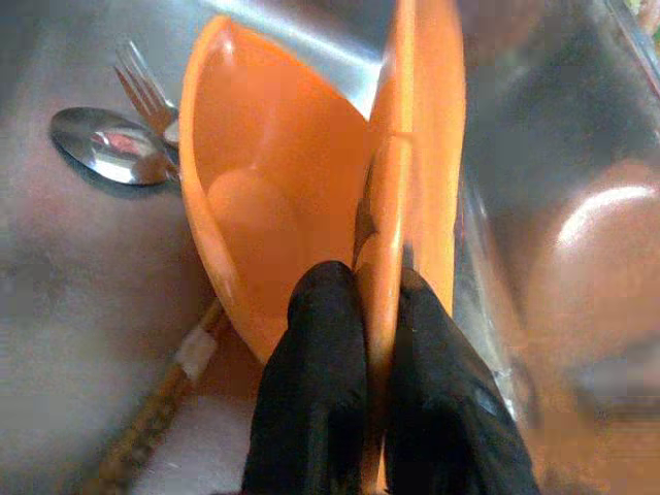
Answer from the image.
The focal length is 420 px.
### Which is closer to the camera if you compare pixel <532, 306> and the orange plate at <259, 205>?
the orange plate at <259, 205>

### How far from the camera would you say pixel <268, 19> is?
~28.5 cm

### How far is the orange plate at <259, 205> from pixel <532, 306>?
~21.0 cm

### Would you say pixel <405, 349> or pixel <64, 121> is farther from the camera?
pixel <64, 121>

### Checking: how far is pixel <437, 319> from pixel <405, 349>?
~0.7 cm

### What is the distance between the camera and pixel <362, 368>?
~6.1 cm

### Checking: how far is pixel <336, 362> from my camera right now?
~6.1 cm

